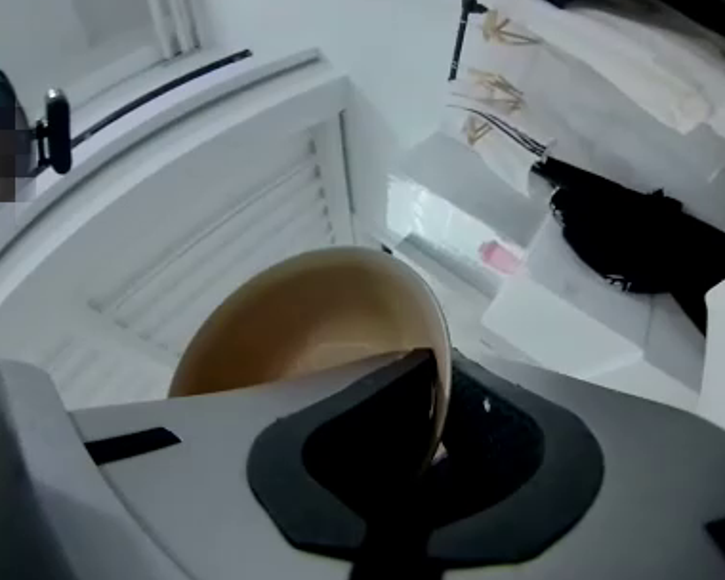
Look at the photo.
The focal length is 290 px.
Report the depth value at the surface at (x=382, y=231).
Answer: It's roughly 235.4 centimetres from the lens.
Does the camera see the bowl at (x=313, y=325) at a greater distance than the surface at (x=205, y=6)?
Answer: No
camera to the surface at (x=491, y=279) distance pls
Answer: The depth is 122.3 centimetres.
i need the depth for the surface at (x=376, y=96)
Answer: Approximately 130.9 centimetres.
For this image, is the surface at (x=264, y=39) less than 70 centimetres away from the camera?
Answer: No
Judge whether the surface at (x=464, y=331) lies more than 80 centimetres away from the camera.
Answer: Yes
